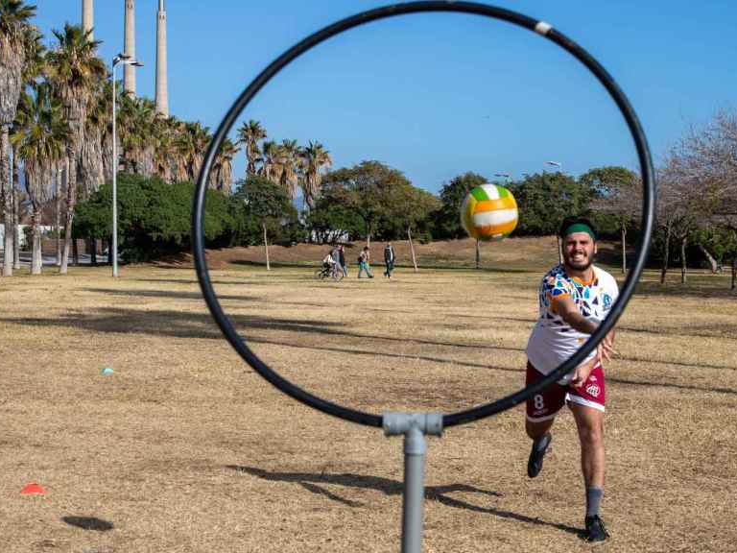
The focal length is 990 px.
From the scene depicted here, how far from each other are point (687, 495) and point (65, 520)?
13.6 feet

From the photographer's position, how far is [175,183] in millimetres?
77027

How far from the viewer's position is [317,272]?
2492 inches

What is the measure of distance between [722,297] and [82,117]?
35.4 meters

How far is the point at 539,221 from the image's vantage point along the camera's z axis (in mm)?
74801

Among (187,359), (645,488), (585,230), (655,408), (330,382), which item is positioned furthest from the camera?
(187,359)

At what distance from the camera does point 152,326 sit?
66.9 ft

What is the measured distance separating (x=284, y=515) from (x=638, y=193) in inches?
2043

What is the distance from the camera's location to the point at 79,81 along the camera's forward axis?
53.8 m

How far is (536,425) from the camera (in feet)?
20.9

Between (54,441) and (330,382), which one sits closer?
(54,441)

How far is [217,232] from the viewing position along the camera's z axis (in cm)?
7495

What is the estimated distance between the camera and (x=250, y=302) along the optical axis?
2935cm

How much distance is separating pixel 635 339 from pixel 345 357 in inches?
256

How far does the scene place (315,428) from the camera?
362 inches

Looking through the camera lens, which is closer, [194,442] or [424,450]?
[424,450]

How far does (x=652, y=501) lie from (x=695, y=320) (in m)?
18.8

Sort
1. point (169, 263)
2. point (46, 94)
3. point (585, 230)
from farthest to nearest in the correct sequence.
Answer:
1. point (169, 263)
2. point (46, 94)
3. point (585, 230)

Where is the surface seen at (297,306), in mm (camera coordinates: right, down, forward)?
(-2009, 851, 27846)

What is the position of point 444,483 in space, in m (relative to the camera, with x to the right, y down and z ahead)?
(0.55, 1.50, 7.14)

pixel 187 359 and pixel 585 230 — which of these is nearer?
pixel 585 230

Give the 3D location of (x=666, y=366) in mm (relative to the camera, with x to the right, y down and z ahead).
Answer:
(4370, 1316, 14402)

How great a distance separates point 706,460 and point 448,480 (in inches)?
90.1
